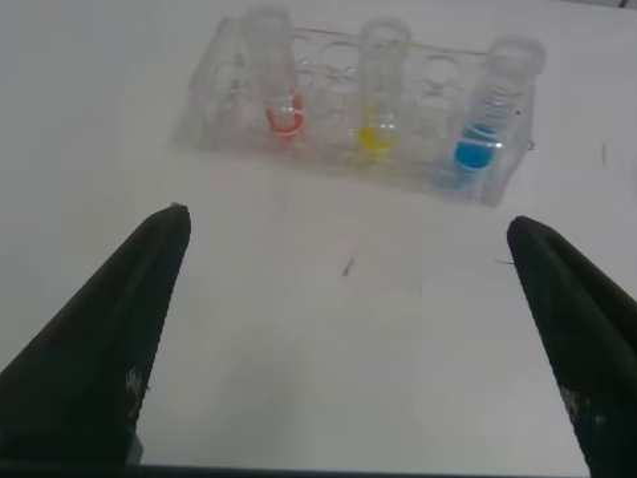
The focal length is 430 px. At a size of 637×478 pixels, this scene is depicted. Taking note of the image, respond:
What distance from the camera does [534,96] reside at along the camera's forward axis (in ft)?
1.258

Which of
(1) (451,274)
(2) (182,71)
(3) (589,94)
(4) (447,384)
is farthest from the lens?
(2) (182,71)

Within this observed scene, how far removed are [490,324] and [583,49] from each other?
293mm

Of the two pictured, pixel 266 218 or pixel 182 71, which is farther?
pixel 182 71

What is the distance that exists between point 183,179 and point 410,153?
0.193 meters

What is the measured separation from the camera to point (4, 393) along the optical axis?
0.065 m

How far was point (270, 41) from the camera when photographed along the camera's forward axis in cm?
29.8

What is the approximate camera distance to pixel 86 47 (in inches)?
18.08

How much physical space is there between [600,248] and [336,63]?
271 mm

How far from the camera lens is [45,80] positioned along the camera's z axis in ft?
1.445

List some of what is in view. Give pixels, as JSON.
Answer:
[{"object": "clear rack", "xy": [333, 96]}]

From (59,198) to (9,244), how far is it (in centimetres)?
5.5

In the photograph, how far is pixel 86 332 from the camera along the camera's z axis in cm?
7.6

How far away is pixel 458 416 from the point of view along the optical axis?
10.71 inches

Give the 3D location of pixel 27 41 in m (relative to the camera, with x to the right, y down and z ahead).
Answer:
(-0.321, -0.217, 0.467)

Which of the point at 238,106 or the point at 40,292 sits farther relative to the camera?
the point at 238,106

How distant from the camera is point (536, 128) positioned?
1.213 ft

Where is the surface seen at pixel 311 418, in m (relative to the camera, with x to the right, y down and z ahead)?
(-0.005, 0.116, 0.277)
